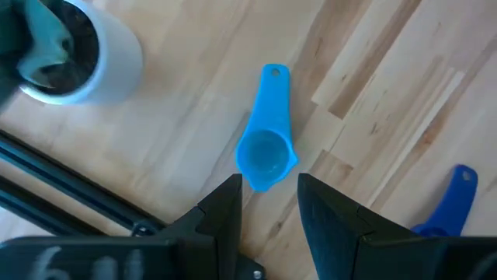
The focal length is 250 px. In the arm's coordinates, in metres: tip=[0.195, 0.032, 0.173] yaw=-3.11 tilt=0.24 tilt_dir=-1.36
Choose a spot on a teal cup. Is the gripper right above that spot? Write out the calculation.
Teal cup: pixel (265, 152)
Spot straight below the gripper: (266, 142)
Offset right in the image ≈ -0.002 m
Offset up in the image ≈ -0.010 m
Image right, in the arm's axes = (cos(yaw), sin(yaw)) = (cos(-3.11), sin(-3.11)) = (-1.000, -0.032)
Image up, in the arm's axes = (-sin(yaw), cos(yaw)) = (0.032, -1.000)
Move = offset right × image right + offset up × image up = -0.002 × (-1.000, -0.032) + (-0.010) × (0.032, -1.000) = (0.002, 0.010) m
Target = tip + move = (0.195, 0.032) + (0.002, 0.010) = (0.197, 0.042) m
Length of the move = √(0.002² + 0.010²) = 0.010 m
Lined up (within 0.02 m)? 0.010 < 0.02, so yes
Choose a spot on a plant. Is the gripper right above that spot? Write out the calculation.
Plant: pixel (78, 47)
Spot straight below the gripper: (266, 142)
Offset right in the image ≈ -0.168 m
Offset up in the image ≈ 0.090 m
Image right, in the arm's axes = (cos(yaw), sin(yaw)) = (cos(-3.11), sin(-3.11)) = (-1.000, -0.032)
Image up, in the arm's axes = (-sin(yaw), cos(yaw)) = (0.032, -1.000)
Move = offset right × image right + offset up × image up = -0.168 × (-1.000, -0.032) + 0.090 × (0.032, -1.000) = (0.171, -0.085) m
Target = tip + move = (0.195, 0.032) + (0.171, -0.085) = (0.366, -0.053) m
Length of the move = √(0.171² + (-0.085)²) = 0.191 m
Lined up (within 0.02 m)? 0.191 ≥ 0.02, so no
